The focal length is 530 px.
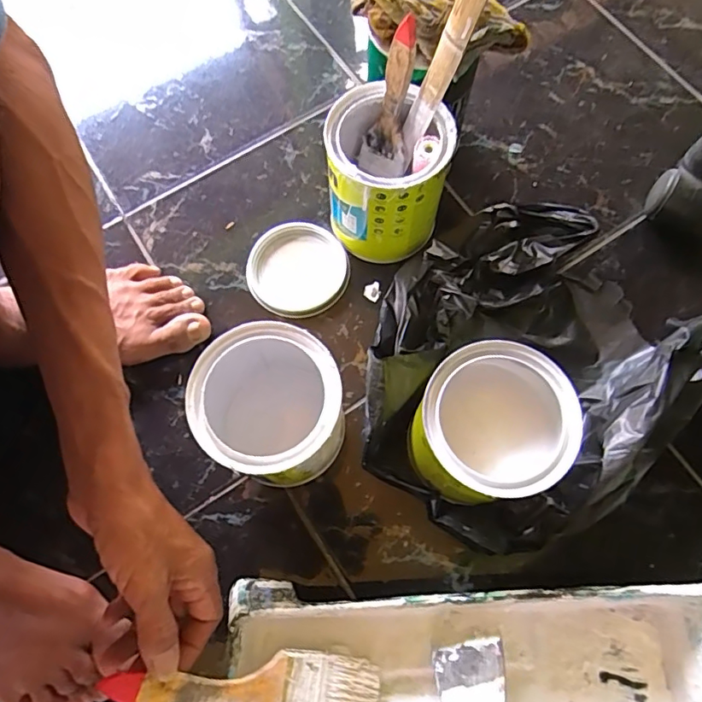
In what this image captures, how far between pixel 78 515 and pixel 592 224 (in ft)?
1.504

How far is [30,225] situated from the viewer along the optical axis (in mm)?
288

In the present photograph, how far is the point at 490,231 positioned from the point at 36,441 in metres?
0.481

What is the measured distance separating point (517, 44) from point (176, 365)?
0.409 m

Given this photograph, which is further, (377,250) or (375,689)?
(377,250)

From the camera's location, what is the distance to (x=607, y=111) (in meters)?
0.583

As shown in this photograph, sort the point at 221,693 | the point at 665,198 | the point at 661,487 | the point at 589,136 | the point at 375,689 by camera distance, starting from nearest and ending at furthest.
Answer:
1. the point at 221,693
2. the point at 375,689
3. the point at 661,487
4. the point at 665,198
5. the point at 589,136

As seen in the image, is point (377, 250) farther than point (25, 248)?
Yes

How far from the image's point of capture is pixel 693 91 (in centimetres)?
57.9

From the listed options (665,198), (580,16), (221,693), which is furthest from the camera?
(580,16)

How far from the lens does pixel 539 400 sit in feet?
1.325

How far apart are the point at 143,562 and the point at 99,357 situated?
0.400 ft

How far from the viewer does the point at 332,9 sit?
0.631 metres

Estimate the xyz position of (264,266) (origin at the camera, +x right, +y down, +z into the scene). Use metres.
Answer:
(-0.087, -0.085, 0.531)

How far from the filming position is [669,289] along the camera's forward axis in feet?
1.683

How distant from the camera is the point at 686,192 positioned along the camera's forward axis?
49.5 cm

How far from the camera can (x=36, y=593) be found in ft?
1.301

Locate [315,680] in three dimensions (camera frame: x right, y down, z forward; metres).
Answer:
(-0.024, 0.224, 0.360)

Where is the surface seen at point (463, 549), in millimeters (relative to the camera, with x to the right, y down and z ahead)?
(94, 166, 442)

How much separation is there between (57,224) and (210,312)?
223mm

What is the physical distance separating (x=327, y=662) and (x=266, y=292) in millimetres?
323

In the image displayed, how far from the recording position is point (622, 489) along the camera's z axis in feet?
1.347

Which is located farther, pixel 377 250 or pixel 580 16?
pixel 580 16
